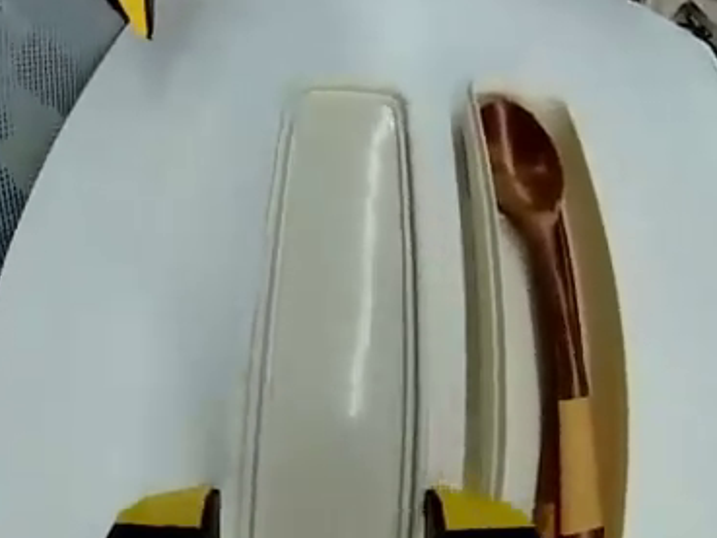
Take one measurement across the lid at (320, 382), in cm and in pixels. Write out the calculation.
Physical size: about 5.5 cm
Opposite edges: (251, 382), (416, 382)
Apparent size = 416 - 251 = 165 px
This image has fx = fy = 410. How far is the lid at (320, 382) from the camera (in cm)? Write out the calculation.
Depth = focal length * physical size / apparent size = 410 * 5.5 / 165 = 13.7 cm
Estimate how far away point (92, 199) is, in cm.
16.2
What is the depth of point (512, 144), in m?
0.145
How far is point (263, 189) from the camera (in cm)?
15.9
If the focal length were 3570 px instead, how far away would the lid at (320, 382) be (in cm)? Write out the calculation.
Depth = focal length * physical size / apparent size = 3570 * 5.5 / 165 = 119.0 cm
